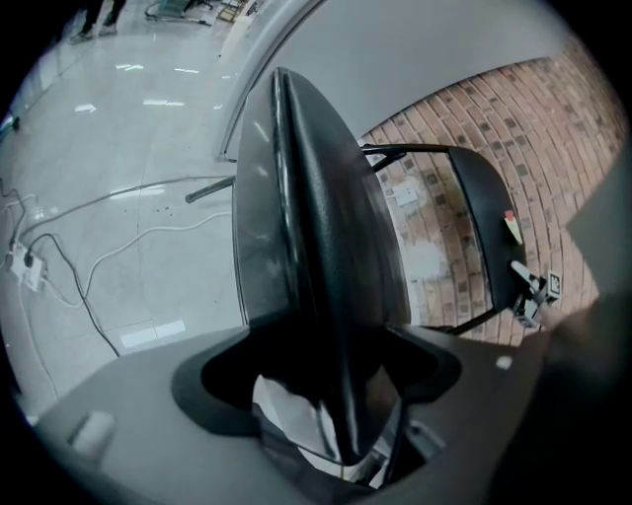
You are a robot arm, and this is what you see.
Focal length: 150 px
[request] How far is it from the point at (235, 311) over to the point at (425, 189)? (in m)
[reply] 0.803 meters
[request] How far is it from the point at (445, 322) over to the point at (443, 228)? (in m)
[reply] 0.391 meters
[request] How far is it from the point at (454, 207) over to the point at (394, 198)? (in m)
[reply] 0.240 meters
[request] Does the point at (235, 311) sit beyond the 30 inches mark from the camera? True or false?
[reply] false
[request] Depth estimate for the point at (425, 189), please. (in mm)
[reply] 481 millimeters
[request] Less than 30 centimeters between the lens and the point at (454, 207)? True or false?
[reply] false
